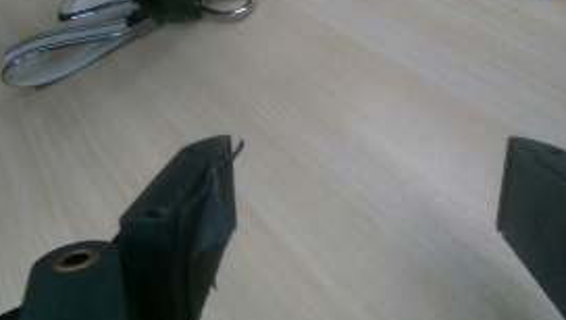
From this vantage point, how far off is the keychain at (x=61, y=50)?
Approximately 27.3 centimeters.
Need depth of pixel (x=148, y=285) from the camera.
Close to 7.1 centimeters.
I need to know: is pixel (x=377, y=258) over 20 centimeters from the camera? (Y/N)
N
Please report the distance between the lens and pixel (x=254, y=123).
It's about 19.2 centimeters away.
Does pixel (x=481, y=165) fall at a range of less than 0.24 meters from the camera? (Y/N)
Y
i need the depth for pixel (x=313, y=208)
16.2 centimeters.
